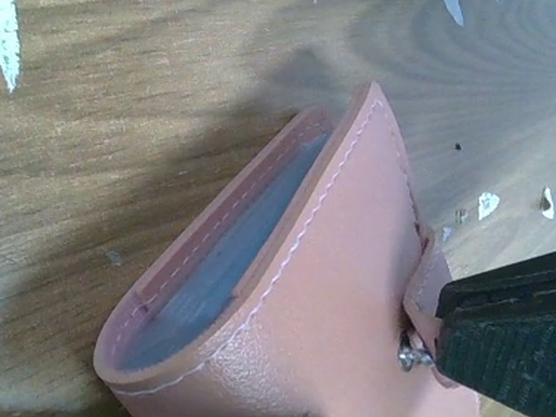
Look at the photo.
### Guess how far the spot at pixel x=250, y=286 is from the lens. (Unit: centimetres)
8.4 centimetres

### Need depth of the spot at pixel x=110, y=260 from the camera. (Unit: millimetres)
88 millimetres

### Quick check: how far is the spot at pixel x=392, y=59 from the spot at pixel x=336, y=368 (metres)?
0.084 metres

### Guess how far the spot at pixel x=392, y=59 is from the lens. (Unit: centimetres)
15.2 centimetres

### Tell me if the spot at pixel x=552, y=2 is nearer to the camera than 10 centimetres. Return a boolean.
False

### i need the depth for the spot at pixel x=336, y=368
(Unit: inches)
4.0 inches

